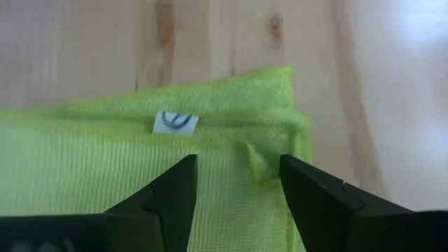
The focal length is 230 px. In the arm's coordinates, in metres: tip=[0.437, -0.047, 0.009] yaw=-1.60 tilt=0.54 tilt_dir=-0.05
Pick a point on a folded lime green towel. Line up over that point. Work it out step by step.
Folded lime green towel: pixel (148, 168)
Going straight down, the gripper lands at: (242, 164)
Offset right in the image ≈ -0.050 m
Offset up in the image ≈ -0.002 m
Image right, in the arm's axes = (cos(yaw), sin(yaw)) = (cos(-1.60), sin(-1.60)) = (-0.029, -1.000)
Image up, in the arm's axes = (-sin(yaw), cos(yaw)) = (1.000, -0.029)
Move = offset right × image right + offset up × image up = -0.050 × (-0.029, -1.000) + (-0.002) × (1.000, -0.029) = (-0.001, 0.050) m
Goal = tip + move = (0.437, -0.047) + (-0.001, 0.050) = (0.436, 0.003) m
Length of the move = √((-0.001)² + 0.050²) = 0.050 m
Lined up before the move (within 0.02 m)? 0.050 ≥ 0.02, so no
